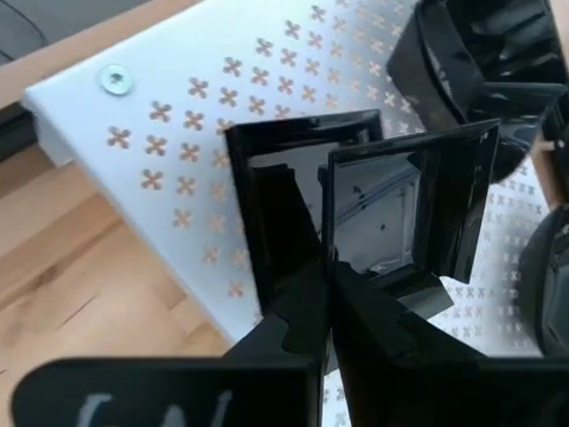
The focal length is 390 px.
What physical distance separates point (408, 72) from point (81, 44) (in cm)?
19.2

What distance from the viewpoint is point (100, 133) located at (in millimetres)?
115

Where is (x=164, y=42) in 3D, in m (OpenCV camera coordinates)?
(-0.039, -0.055, 0.125)

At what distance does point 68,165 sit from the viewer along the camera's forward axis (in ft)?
0.755

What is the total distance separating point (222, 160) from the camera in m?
0.136

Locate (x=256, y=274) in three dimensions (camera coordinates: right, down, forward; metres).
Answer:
(-0.009, 0.020, 0.125)

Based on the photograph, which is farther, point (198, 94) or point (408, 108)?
point (408, 108)

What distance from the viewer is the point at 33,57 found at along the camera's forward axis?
0.222 m

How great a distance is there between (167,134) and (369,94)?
94 millimetres

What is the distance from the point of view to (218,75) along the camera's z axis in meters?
0.134

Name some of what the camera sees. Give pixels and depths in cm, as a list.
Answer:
- small glossy black square plate [388,203]: 11.6 cm

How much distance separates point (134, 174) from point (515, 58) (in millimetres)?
196

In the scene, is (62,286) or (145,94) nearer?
(145,94)

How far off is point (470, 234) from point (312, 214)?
4.9 centimetres

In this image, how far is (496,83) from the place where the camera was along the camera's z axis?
8.02 inches

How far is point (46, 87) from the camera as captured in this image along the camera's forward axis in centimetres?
10.8

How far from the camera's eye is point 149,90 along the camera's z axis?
0.402ft

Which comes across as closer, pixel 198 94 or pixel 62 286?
pixel 198 94
